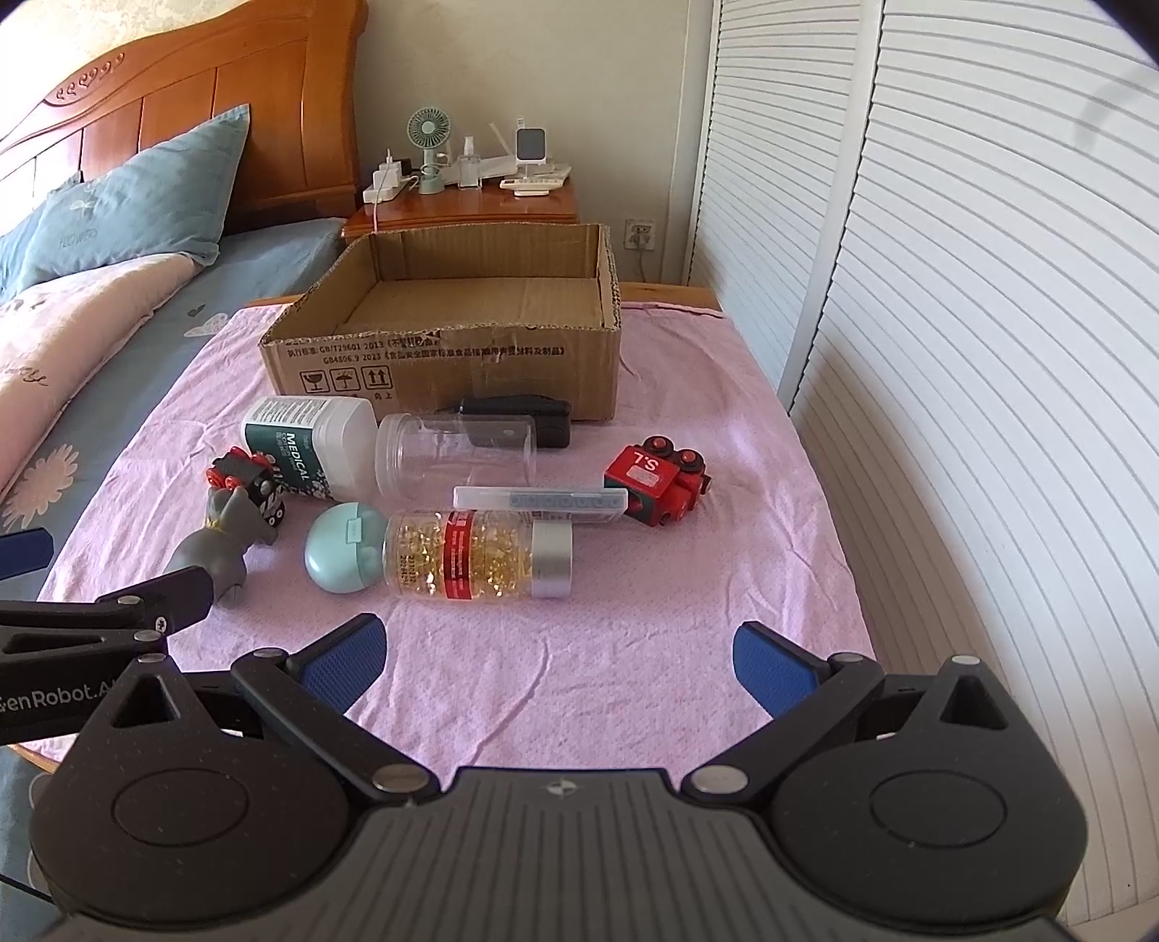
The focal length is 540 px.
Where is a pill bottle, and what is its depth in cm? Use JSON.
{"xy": [428, 554], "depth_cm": 25.4}
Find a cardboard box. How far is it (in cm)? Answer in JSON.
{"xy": [545, 306], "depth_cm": 49.0}
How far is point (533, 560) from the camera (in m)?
0.256
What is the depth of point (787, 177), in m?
0.737
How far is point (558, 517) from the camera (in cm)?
27.7
